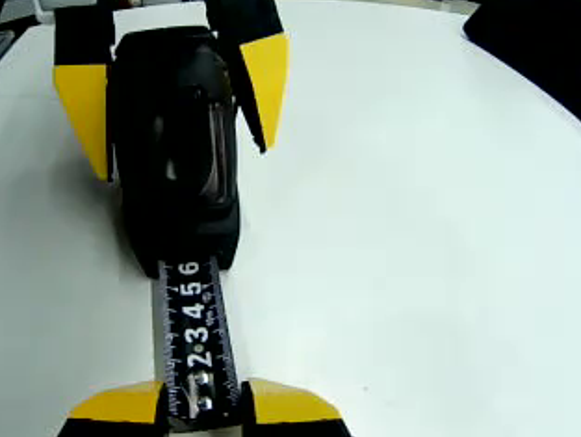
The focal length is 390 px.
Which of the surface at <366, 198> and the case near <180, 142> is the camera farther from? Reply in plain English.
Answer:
The surface at <366, 198> is deeper.
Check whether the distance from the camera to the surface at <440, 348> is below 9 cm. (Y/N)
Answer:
N.
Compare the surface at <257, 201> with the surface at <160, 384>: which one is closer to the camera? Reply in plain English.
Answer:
The surface at <160, 384> is closer to the camera.
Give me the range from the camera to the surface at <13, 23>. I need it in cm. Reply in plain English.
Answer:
About 71.7 cm from the camera.
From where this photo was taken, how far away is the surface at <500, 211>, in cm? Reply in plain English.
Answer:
The depth is 21.3 cm.
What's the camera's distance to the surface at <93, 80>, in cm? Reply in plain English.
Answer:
12.3 cm, roughly.
